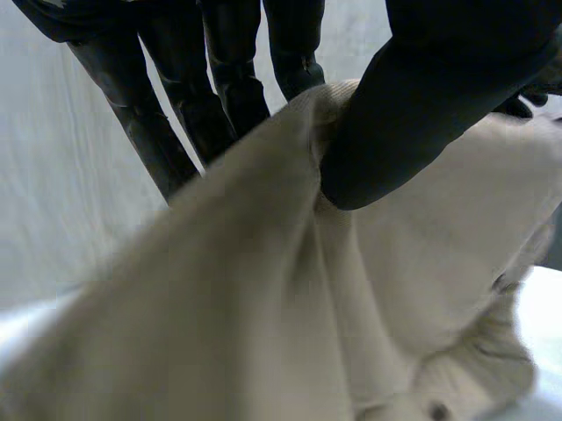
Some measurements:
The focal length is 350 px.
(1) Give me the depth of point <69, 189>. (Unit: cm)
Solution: 60.7
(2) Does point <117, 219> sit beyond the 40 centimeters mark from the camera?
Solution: yes
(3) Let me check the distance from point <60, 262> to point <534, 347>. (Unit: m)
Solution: 0.733
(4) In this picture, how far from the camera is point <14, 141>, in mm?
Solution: 550
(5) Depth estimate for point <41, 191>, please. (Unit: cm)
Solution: 58.2
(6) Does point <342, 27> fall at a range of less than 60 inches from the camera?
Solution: yes
